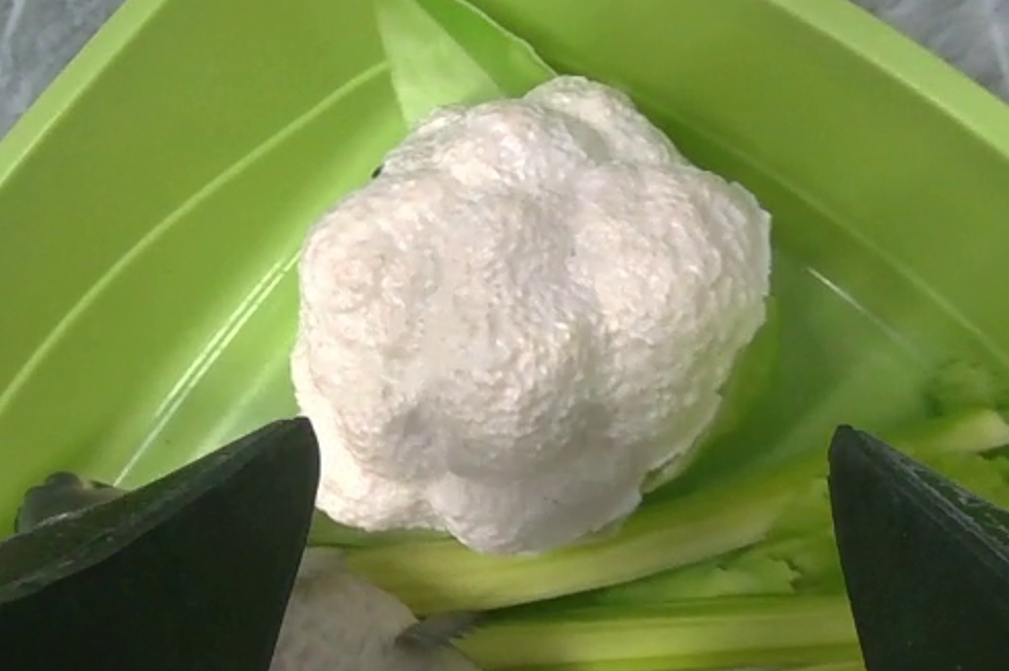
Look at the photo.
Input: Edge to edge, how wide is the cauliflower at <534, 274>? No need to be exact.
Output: about 9 centimeters
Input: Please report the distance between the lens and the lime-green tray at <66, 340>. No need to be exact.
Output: about 24 centimeters
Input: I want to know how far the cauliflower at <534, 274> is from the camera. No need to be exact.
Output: about 17 centimeters
